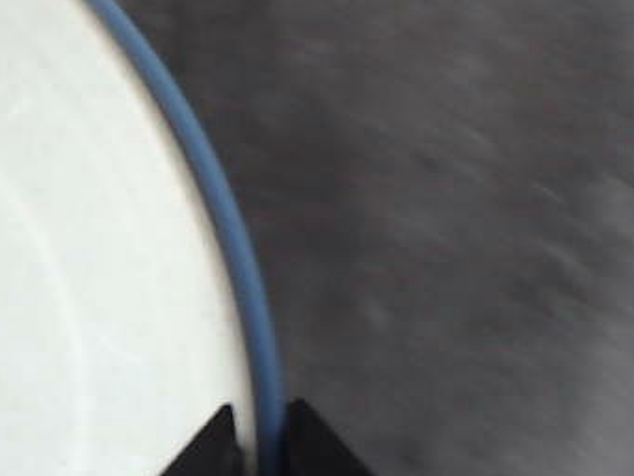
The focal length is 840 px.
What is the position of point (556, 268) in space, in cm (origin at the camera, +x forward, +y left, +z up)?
(21.8, -6.1, -0.8)

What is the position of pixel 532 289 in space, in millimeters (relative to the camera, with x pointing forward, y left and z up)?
(220, -55, -13)

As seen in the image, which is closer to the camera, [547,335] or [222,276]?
[222,276]

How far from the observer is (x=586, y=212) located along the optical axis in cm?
21.8

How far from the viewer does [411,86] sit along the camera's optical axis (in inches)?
9.63

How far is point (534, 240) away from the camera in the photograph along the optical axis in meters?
0.222

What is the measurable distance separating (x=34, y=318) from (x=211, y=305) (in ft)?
0.115

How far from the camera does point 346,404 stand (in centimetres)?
23.4

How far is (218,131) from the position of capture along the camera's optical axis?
269mm

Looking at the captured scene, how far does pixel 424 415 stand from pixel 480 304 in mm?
33

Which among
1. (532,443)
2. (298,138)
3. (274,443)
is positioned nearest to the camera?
(274,443)

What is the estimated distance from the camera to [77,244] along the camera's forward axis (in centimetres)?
13.8

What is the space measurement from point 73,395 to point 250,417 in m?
0.046

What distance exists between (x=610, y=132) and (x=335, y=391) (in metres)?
0.100

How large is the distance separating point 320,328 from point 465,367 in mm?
43

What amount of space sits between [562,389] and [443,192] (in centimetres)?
6.0

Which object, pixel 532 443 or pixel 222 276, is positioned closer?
pixel 222 276

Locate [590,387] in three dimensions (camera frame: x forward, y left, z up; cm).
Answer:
(21.0, -6.6, -3.6)

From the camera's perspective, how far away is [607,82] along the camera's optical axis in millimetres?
222

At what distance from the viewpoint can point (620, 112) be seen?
220 mm

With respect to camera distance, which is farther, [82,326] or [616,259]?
[616,259]

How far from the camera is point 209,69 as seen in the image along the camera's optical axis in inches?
10.85

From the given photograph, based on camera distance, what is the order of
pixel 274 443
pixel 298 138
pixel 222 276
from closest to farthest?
pixel 274 443 < pixel 222 276 < pixel 298 138
